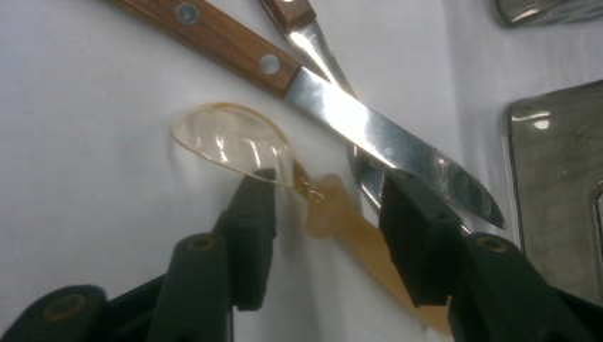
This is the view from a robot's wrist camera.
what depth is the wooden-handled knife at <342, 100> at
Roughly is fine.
Roughly 11 centimetres.
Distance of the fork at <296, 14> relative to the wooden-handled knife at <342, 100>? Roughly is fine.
Estimated: 3 centimetres.
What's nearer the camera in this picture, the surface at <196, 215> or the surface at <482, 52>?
It's the surface at <196, 215>.
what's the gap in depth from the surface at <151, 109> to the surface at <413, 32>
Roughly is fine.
3 centimetres more distance.
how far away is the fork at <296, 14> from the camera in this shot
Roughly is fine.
That's 10 centimetres.
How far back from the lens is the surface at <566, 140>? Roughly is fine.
Roughly 11 centimetres from the viewpoint.
